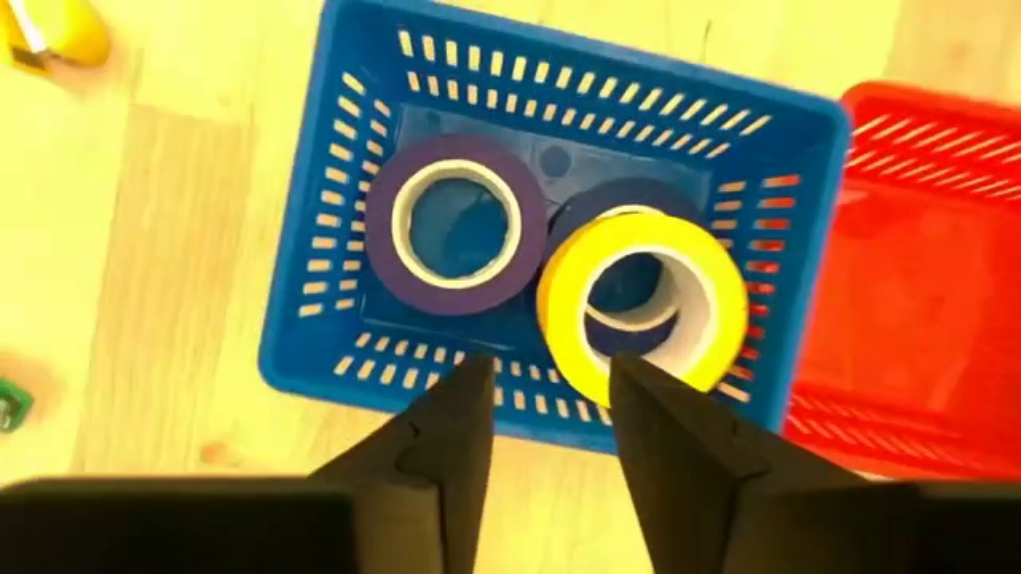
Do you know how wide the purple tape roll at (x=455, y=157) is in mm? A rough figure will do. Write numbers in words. Fifty-eight millimetres.
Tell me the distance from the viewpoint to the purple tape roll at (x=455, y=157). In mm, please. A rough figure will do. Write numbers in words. One hundred seventy millimetres.
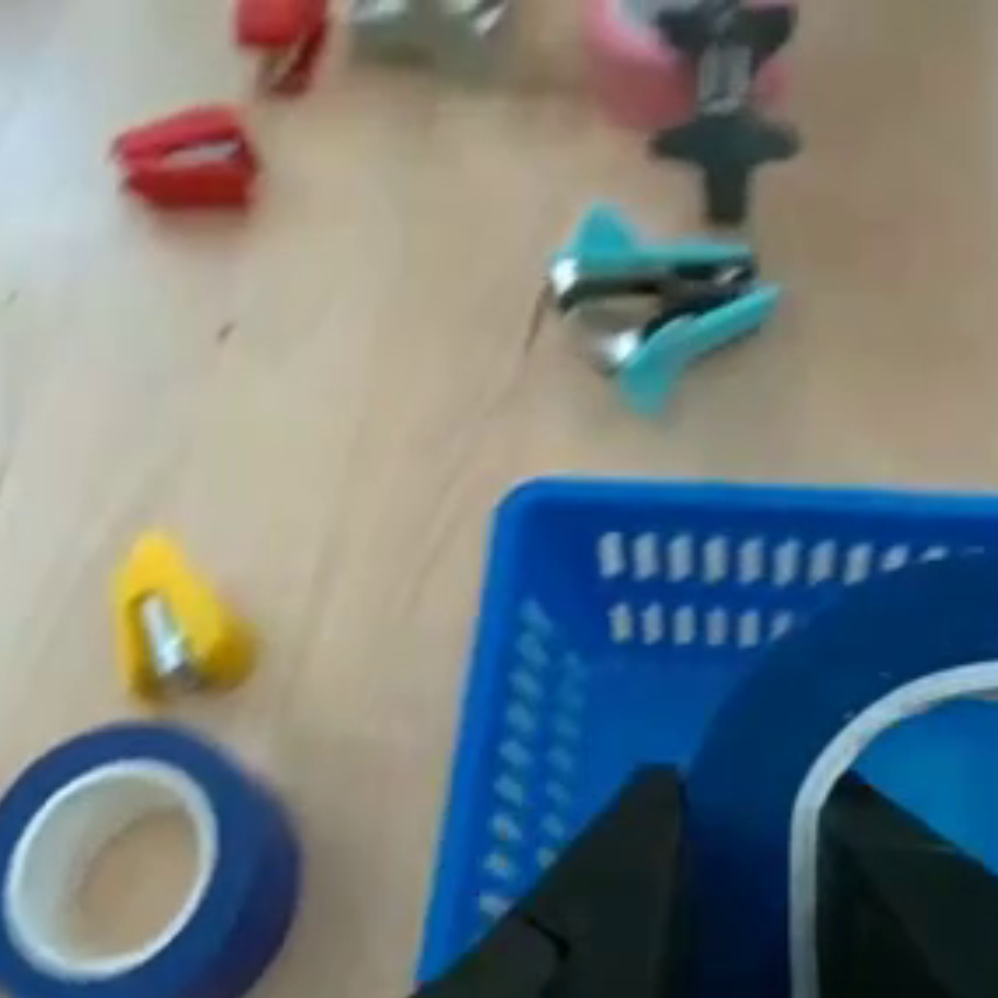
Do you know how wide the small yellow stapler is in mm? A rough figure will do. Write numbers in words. Twenty-five millimetres.
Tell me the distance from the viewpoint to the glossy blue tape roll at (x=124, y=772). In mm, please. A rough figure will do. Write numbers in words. Two hundred thirty-five millimetres.
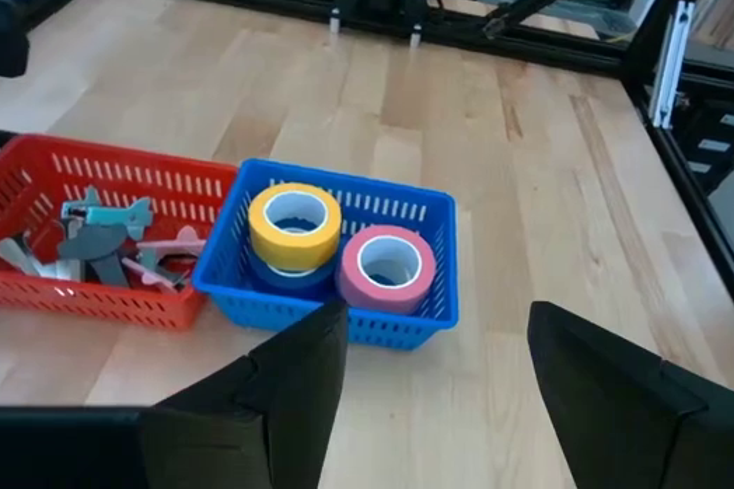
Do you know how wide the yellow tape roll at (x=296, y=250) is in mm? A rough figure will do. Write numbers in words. Fifty-eight millimetres.
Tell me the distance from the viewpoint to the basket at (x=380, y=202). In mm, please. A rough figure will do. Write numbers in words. Three hundred thirty-nine millimetres.
